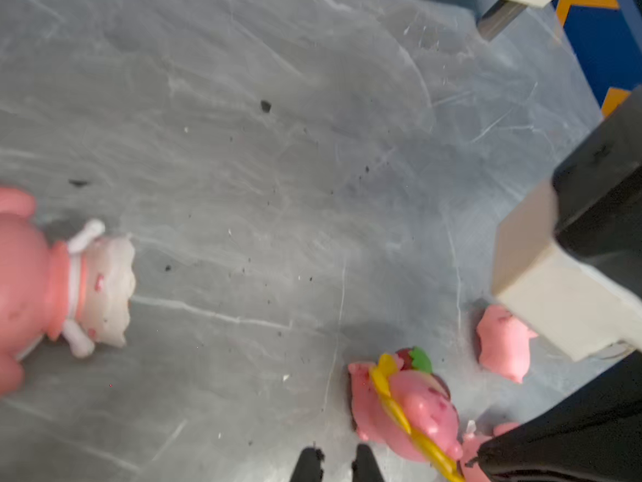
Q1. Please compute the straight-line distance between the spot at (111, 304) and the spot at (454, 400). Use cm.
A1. I get 19.4 centimetres.

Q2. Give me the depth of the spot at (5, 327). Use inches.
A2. The spot at (5, 327) sits about 4.2 inches away.

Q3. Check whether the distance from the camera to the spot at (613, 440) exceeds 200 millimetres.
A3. No

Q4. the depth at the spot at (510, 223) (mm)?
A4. The camera is 90 millimetres from the spot at (510, 223).

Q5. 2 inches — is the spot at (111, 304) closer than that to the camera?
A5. No

